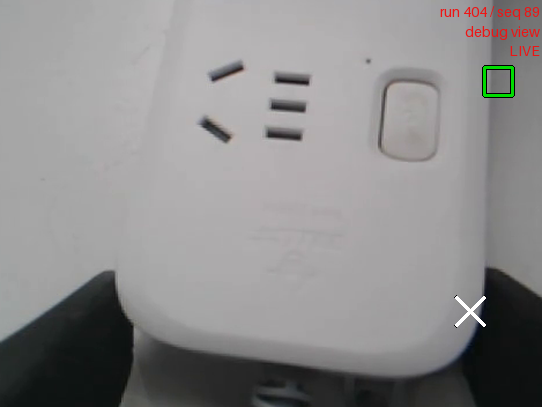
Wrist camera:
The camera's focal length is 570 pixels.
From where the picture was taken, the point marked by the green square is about 5.8 inches away.
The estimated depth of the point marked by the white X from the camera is 3.7 inches.
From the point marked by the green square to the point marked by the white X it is 3.0 inches.
